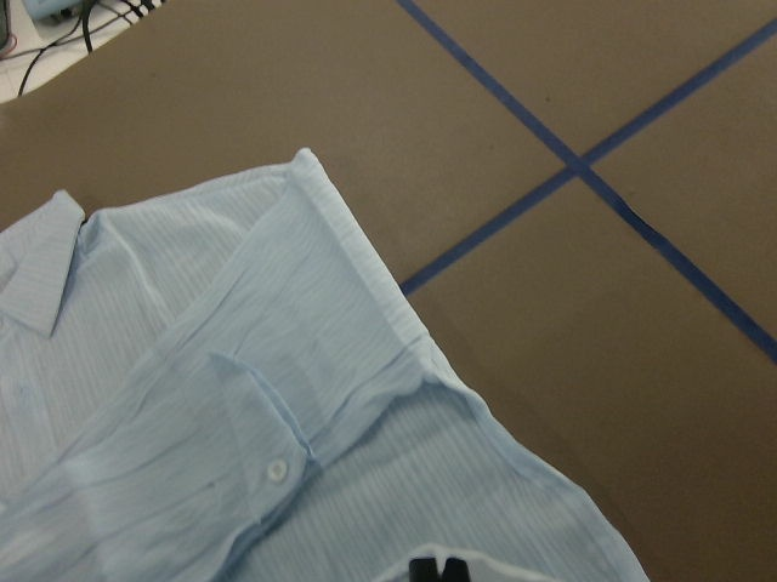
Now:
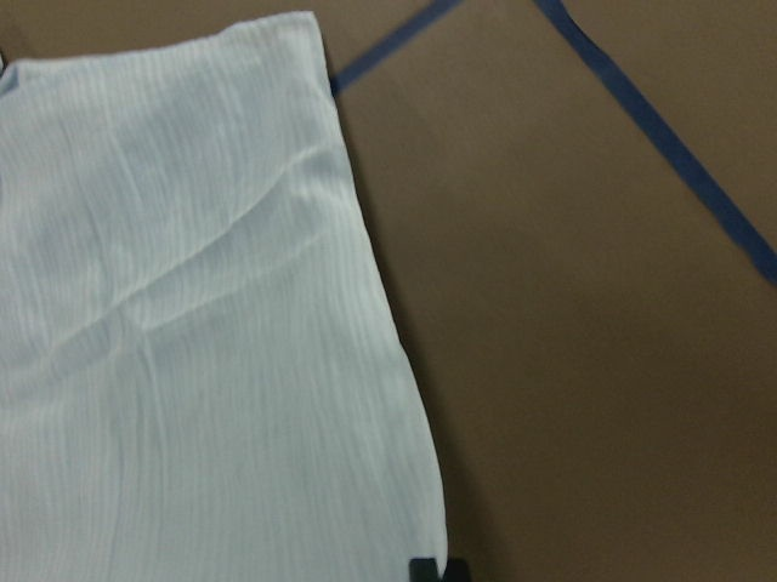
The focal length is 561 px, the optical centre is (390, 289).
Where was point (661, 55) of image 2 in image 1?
[702, 237]
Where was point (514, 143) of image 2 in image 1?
[601, 296]
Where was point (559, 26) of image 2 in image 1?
[624, 216]
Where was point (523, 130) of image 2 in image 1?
[607, 287]
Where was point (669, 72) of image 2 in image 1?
[710, 248]
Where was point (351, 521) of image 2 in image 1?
out of view
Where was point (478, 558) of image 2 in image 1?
out of view
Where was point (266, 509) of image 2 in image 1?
out of view
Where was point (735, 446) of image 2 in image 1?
out of view
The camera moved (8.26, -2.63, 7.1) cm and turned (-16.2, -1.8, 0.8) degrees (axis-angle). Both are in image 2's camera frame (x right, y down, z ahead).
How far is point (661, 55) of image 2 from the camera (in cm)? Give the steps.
In image 1: (702, 237)
Lens distortion: small
Without the rotation = (702, 237) rotated by (16.2, 1.8, -0.8) degrees = (747, 60)
Shift in x = 747 - 661 = 86 px
Pixels from centre = 747 - 390 = 357 px
Depth = (focal length × move right - pixels from centre × move ahead) / shift = (561 × 8.26 - 357 × 7.1) / 86 = (4633.86 - 2534.7) / 86 = 2099.16 / 86 = 24.4 cm
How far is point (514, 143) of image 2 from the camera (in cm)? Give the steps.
In image 1: (601, 296)
Lens distortion: small
Without the rotation = (601, 296) rotated by (16.2, 1.8, -0.8) degrees = (629, 129)
Shift in x = 629 - 514 = 115 px
Pixels from centre = 629 - 390 = 239 px
Depth = (focal length × move right - pixels from centre × move ahead) / shift = (561 × 8.26 - 239 × 7.1) / 115 = (4633.86 - 1696.9) / 115 = 2936.96 / 115 = 25.5 cm
